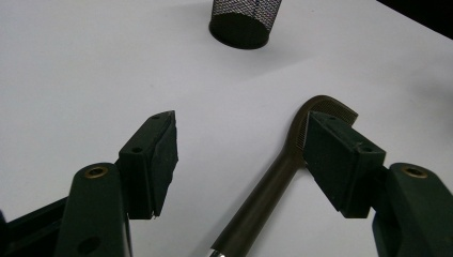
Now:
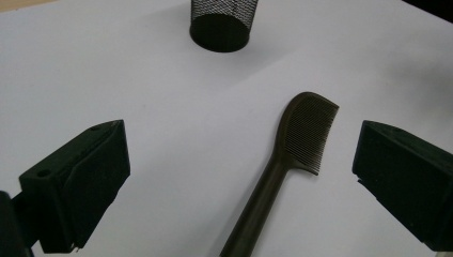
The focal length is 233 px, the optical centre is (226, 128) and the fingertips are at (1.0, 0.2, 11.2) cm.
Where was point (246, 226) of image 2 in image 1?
[246, 218]
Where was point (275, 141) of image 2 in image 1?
[286, 138]
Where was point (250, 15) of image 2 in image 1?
[271, 19]
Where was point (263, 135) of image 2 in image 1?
[274, 131]
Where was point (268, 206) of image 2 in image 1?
[273, 201]
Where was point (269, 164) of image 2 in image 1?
[278, 158]
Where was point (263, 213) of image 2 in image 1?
[266, 208]
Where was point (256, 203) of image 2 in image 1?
[259, 196]
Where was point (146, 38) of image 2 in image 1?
[165, 26]
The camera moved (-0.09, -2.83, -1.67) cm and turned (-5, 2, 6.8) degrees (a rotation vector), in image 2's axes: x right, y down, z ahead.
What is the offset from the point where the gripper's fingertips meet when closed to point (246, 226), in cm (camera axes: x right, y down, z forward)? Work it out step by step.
In image 1: (246, 218)
Lens distortion: small
Corrected for the turn = (246, 218) rotated by (5, -2, -6.8) degrees = (246, 193)
Parallax in y = 193 − 226 = -33 px
Pixels from centre = 193 − 128 = 65 px
Depth = (focal length × move down − pixels from centre × move ahead) / parallax = (233 × (-2.83) − 65 × (-1.67)) / (-33) = (-659.39 − (-108.55)) / (-33) = -550.84 / (-33) = 16.7 cm
Right of the camera = (x − centre x) × depth / focal length = (246 − 226) × 16.7 / 233 = 1.4 cm
Down from the camera = (y − centre y) × depth / focal length = (226 − 128) × 16.7 / 233 = 7.0 cm
From the fingertips = (right, down, depth) − fingertips = (1.4, 7.0, 16.7) − (1.0, 0.2, 11.2) = (0.4, 6.8, 5.5) cm
If I closed now, would that point be between the fingertips? no
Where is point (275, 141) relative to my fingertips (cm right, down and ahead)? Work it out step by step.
In image 1: (286, 138)
Lens distortion: small
Corrected for the turn = (286, 138) rotated by (5, -2, -6.8) degrees = (277, 111)
Parallax in y = 111 − 141 = -30 px
Pixels from centre = 111 − 128 = -17 px
Depth = (focal length × move down − pixels from centre × move ahead) / parallax = (233 × (-2.83) − (-17) × (-1.67)) / (-30) = (-659.39 − 28.39) / (-30) = -687.78 / (-30) = 22.9 cm
Right of the camera = (x − centre x) × depth / focal length = (275 − 226) × 22.9 / 233 = 4.8 cm
Down from the camera = (y − centre y) × depth / focal length = (141 − 128) × 22.9 / 233 = 1.3 cm
From the fingertips = (right, down, depth) − fingertips = (4.8, 1.3, 22.9) − (1.0, 0.2, 11.2) = (3.8, 1.1, 11.7) cm
If I closed now, would that point be between the fingertips? no
